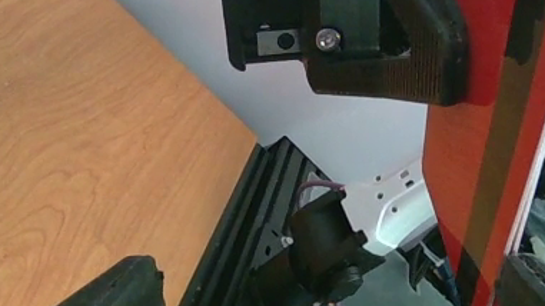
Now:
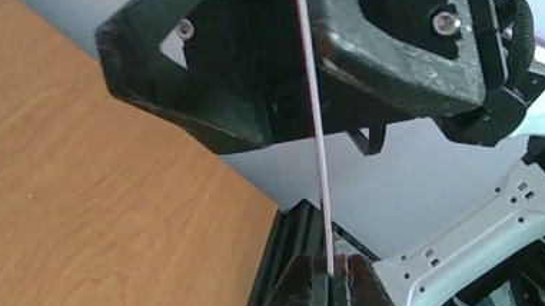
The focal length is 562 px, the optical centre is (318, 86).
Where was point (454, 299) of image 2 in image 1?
[423, 246]
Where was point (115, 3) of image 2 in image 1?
out of view
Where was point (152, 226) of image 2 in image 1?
[128, 134]
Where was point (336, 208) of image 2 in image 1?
[316, 148]
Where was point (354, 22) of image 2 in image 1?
moved
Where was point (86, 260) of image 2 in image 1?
[58, 153]
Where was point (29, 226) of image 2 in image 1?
[2, 111]
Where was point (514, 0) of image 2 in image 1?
moved
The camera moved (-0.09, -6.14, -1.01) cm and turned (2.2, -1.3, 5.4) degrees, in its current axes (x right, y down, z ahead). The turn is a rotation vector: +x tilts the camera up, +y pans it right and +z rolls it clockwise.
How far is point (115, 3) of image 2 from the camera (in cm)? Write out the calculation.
In image 1: out of view, so can't triangulate
Depth by eye ≈ 80.7 cm
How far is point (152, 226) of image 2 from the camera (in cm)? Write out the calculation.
In image 1: (128, 134)
Lens distortion: small
Corrected for the turn = (128, 134) rotated by (-2.2, 1.3, -5.4) degrees = (148, 172)
Shift in y = 172 - 226 = -54 px
Pixels from centre = 172 - 86 = 86 px
Depth = (focal length × move down - pixels from centre × move ahead) / shift = (562 × (-6.14) - 86 × (-1.01)) / (-54) = (-3450.68 - (-86.86)) / (-54) = -3363.82 / (-54) = 62.3 cm
